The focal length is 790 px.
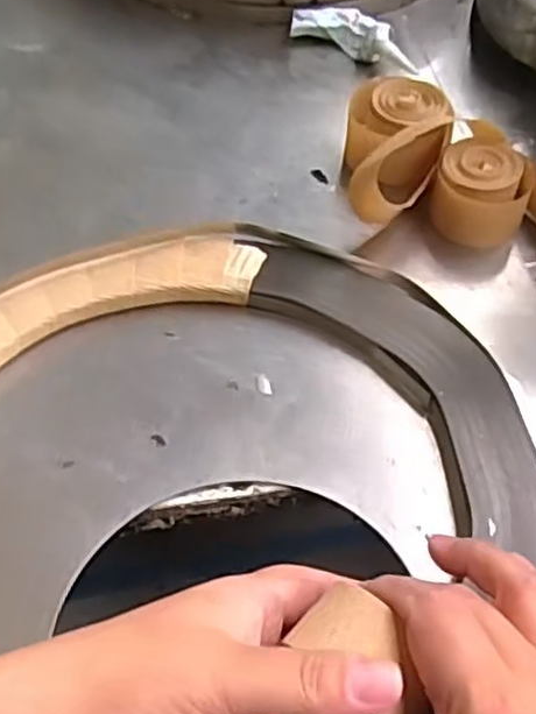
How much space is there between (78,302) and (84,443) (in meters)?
0.078

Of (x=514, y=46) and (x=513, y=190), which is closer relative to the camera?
(x=513, y=190)

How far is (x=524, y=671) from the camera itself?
0.757 feet

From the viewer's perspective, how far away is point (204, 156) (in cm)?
49.0

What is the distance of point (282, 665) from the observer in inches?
9.00

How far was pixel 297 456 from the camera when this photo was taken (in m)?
0.365

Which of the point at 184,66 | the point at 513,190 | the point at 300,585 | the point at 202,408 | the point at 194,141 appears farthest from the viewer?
the point at 184,66

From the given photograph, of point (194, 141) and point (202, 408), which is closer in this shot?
point (202, 408)

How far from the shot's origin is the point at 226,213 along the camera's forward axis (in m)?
0.465

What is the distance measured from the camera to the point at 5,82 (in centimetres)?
54.4

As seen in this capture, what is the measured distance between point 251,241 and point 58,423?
139 millimetres

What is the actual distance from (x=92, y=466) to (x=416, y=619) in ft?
0.579

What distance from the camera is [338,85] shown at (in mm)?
534

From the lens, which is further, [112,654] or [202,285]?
[202,285]

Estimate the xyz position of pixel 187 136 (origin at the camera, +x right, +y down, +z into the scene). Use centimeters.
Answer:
(-4.7, -12.9, 50.0)

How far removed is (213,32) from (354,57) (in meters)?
0.101

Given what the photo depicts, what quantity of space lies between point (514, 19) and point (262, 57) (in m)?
0.169

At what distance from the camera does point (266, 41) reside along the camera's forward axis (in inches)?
22.74

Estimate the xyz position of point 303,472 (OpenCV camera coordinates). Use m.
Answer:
(0.017, 0.054, 0.361)

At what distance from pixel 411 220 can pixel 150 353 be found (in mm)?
169

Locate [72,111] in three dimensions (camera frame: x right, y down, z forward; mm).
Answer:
(-119, -149, 522)

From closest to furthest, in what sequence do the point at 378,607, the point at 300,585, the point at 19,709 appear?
the point at 19,709
the point at 378,607
the point at 300,585

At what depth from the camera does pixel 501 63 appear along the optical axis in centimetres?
57.2
